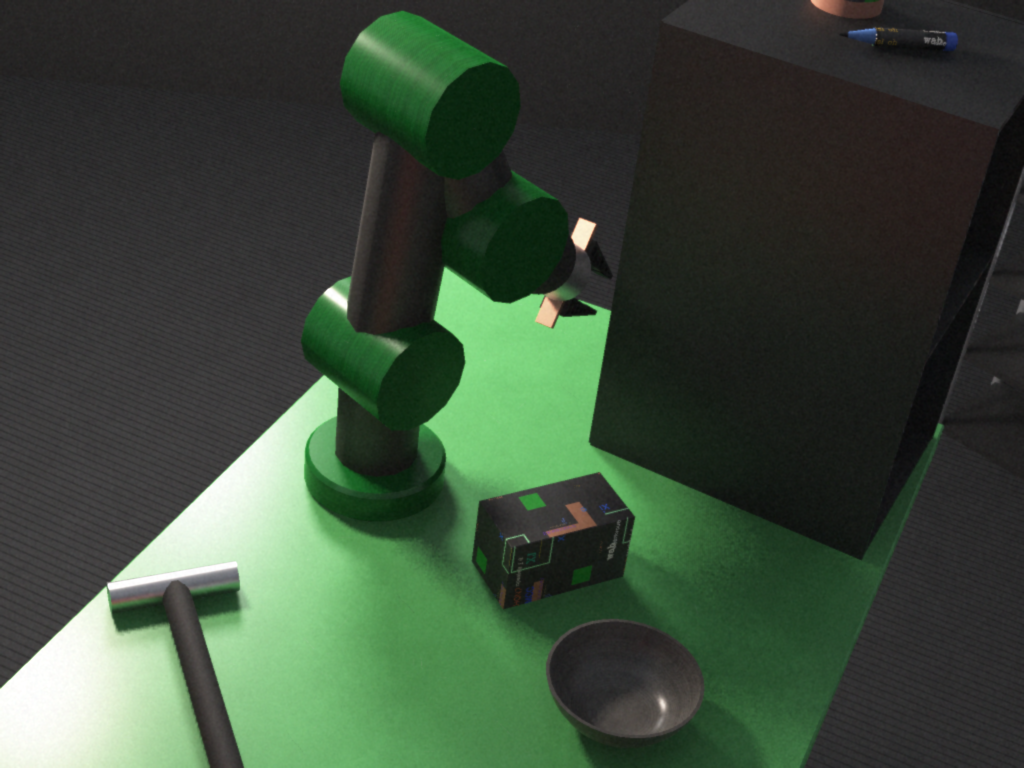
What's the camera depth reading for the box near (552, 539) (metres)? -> 1.39
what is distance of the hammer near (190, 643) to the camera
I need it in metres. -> 1.31
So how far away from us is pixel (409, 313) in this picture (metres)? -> 1.39
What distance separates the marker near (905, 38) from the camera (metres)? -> 1.35
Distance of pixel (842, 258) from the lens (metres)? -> 1.37
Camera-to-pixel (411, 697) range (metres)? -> 1.32
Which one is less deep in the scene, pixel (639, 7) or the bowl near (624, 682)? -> bowl near (624, 682)
